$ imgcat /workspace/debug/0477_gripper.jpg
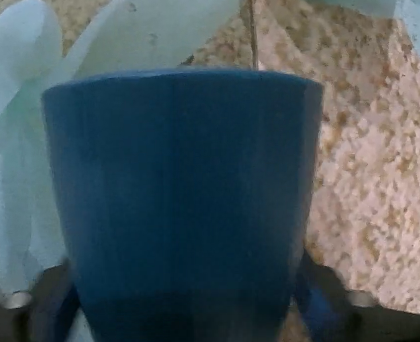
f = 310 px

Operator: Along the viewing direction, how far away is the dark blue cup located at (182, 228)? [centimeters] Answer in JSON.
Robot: {"estimate_cm": 5.6}
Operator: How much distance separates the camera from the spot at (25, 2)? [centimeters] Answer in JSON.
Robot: {"estimate_cm": 12.1}
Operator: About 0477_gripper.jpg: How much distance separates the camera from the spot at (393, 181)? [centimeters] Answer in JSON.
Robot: {"estimate_cm": 12.6}
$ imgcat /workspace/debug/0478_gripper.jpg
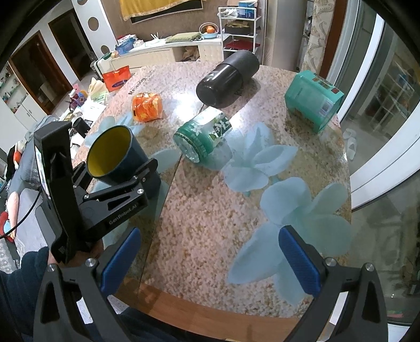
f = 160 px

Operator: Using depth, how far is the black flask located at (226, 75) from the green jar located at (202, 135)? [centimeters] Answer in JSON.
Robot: {"estimate_cm": 16.2}
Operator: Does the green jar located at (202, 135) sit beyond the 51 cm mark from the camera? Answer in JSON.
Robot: {"estimate": false}
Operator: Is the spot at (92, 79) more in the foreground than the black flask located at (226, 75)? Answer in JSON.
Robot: {"estimate": false}
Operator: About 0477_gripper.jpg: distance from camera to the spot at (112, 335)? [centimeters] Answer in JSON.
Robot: {"estimate_cm": 7.0}
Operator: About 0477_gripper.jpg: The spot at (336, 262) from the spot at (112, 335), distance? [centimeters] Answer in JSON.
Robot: {"estimate_cm": 10.3}
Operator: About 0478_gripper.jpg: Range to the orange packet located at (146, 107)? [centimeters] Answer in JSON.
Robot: {"estimate_cm": 30.1}
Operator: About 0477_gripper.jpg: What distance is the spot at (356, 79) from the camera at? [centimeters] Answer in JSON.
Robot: {"estimate_cm": 12.2}
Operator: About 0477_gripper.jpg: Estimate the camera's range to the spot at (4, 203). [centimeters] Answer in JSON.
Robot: {"estimate_cm": 13.0}
